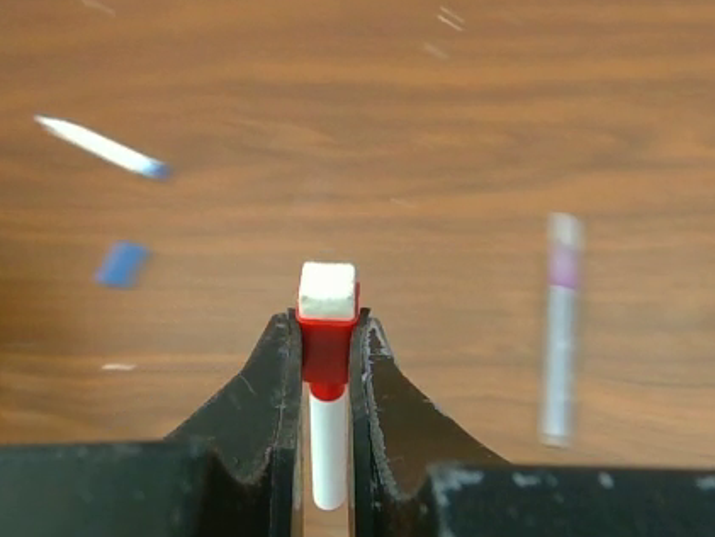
> Relative to the camera, is the spot at pixel (258, 525) farther off than the spot at pixel (474, 191)?
No
> Which is the far one, the spot at pixel (547, 393) or the spot at pixel (323, 359)?
The spot at pixel (547, 393)
> depth from camera for the spot at pixel (286, 476)
0.066 m
> In this picture, how far from the camera is the spot at pixel (114, 242)?
0.441 m
> Quick one: depth of the spot at pixel (277, 148)?
0.422 m
> Distance, the spot at pixel (114, 242) to the spot at pixel (277, 148)?
0.128 m
